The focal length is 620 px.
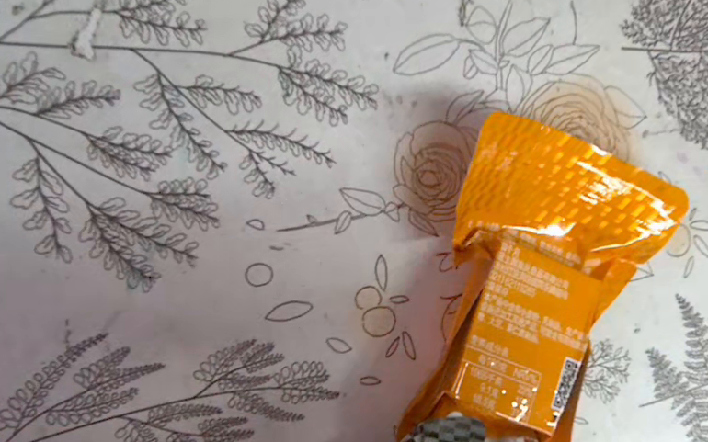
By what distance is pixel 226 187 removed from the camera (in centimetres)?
16.1

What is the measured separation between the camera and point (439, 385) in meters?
0.150

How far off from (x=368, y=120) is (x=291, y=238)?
0.035 m

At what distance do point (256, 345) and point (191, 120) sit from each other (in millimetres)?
53

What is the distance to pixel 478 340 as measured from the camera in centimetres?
14.7

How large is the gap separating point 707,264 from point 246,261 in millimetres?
134

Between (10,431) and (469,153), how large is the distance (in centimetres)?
12.2

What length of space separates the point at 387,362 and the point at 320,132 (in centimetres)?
5.8

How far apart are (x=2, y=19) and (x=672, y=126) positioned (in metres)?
0.173

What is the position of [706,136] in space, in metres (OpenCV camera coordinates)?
(0.110, -0.025, 0.176)

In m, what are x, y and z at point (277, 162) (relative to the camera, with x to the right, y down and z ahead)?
(-0.017, -0.013, 0.162)

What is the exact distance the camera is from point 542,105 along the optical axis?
0.171m

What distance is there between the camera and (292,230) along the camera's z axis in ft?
0.530

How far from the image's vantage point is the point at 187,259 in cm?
15.9

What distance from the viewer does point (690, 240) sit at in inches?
6.81

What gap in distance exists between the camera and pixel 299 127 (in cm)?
16.4

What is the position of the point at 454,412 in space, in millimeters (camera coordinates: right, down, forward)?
(25, 44, 147)

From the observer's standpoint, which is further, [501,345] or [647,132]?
[647,132]

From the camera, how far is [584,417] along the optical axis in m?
0.166

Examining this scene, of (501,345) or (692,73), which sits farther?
(692,73)
